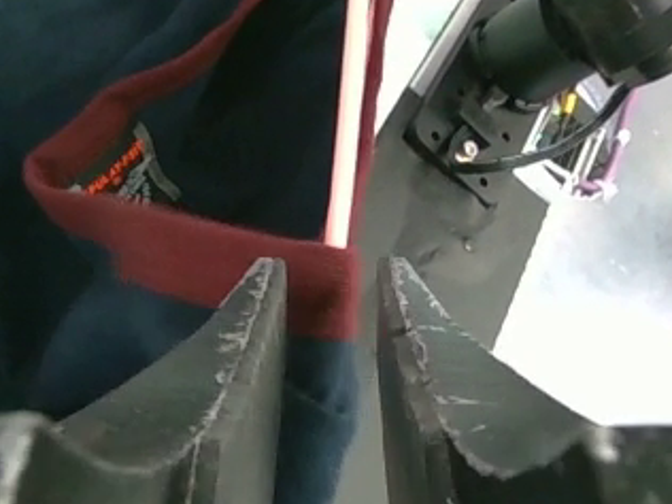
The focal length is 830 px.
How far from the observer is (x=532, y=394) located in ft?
0.289

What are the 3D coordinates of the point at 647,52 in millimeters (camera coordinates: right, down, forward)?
(154, -99, 403)

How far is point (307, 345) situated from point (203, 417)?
0.251 feet

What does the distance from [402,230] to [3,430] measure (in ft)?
1.349

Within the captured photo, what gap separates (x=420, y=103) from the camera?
1.574ft

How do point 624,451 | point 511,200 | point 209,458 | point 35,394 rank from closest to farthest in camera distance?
1. point 624,451
2. point 209,458
3. point 35,394
4. point 511,200

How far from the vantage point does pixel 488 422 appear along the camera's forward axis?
0.079 metres

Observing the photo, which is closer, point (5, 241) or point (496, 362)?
point (496, 362)

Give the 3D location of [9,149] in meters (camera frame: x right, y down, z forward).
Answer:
(-0.120, -0.038, 0.302)

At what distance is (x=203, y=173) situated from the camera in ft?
1.029

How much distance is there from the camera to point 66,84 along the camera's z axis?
0.316m

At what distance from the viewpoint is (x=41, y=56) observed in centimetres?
31.2

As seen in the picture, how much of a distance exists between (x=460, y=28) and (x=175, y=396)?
0.466m

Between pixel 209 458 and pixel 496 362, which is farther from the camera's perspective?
pixel 496 362

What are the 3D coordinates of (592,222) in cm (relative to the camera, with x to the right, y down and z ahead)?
(16.5, -2.0, 53.5)

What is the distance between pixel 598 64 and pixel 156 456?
0.412m

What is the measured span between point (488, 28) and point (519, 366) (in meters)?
0.201

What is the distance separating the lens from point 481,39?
500 millimetres

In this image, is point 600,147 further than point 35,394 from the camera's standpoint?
Yes

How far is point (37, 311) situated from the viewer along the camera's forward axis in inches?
11.81

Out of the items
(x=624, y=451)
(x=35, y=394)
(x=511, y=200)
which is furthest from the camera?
(x=511, y=200)

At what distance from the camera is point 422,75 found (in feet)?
1.595

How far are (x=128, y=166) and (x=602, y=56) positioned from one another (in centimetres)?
25.4
